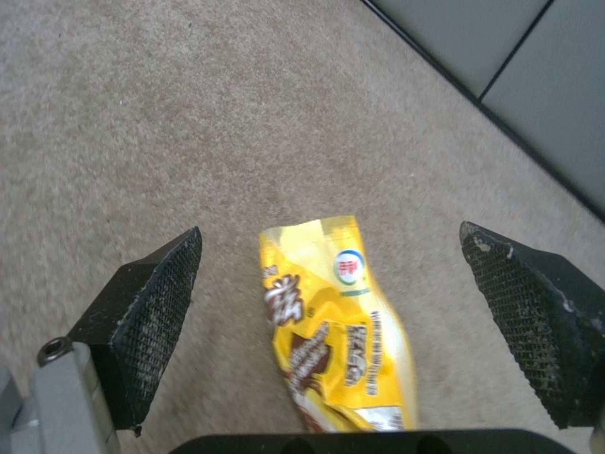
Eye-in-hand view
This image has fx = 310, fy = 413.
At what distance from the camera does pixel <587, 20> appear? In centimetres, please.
44.8
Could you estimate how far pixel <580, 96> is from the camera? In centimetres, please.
48.3
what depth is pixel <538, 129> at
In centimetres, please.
52.4
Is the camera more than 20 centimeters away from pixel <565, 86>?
Yes
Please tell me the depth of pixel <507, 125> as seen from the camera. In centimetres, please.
54.2
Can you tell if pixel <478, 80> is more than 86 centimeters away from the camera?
No
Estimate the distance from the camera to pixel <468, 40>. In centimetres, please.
51.7
